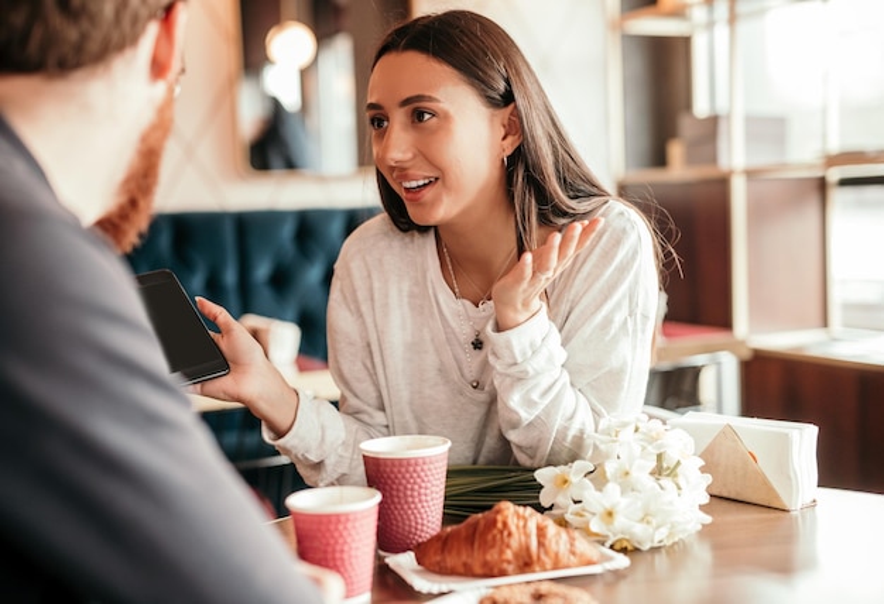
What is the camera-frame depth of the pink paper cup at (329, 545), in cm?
88.3
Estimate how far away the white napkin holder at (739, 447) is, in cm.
119.1
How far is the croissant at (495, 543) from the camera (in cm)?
95.2
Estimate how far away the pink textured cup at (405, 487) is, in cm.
102.4
